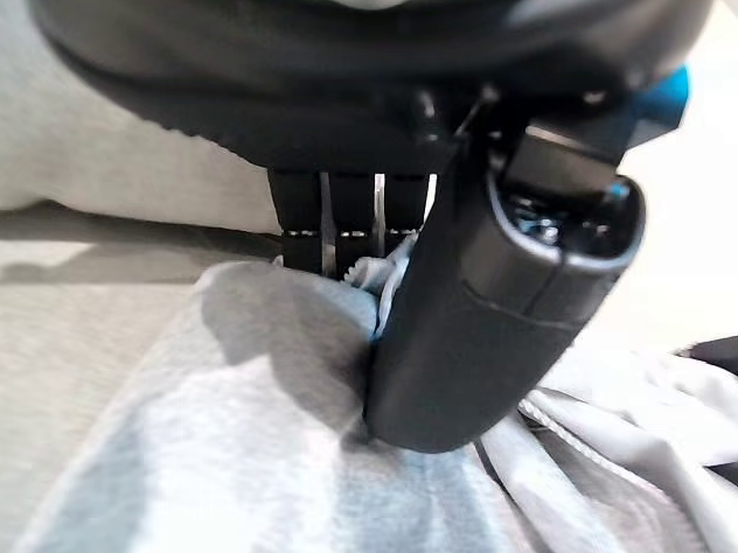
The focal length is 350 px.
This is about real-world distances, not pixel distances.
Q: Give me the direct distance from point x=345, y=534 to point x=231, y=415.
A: My estimate is 36 mm.
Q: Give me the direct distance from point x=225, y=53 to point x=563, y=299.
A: My estimate is 59 mm.
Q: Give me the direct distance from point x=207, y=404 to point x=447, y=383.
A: My estimate is 54 mm.
